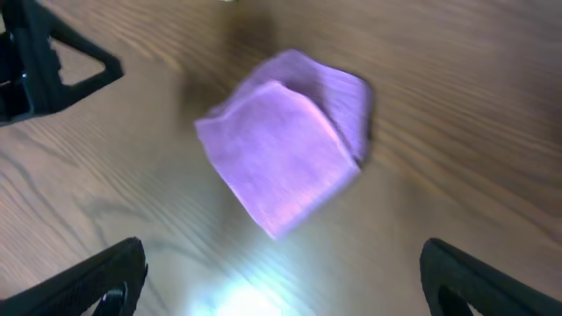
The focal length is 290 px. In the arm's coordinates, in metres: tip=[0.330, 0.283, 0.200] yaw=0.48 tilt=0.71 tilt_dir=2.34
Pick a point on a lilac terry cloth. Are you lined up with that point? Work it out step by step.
Lilac terry cloth: pixel (285, 141)
Going straight down, the gripper lands at: (328, 240)
Offset right in the picture: about -0.034 m
Offset up in the picture: about 0.094 m
Picture right, in the arm's axes = (cos(yaw), sin(yaw)) = (cos(0.48), sin(0.48)) = (0.887, 0.462)
Picture up, in the arm's axes = (-sin(yaw), cos(yaw)) = (-0.462, 0.887)
Move = offset right * picture right + offset up * picture up = -0.034 * (0.887, 0.462) + 0.094 * (-0.462, 0.887) = (-0.074, 0.068) m
Goal = tip + move = (0.330, 0.283) + (-0.074, 0.068) = (0.256, 0.351) m
Length of the move = sqrt((-0.074)^2 + 0.068^2) = 0.100 m
Lined up (within 0.02 m)? 0.100 >= 0.02, so no
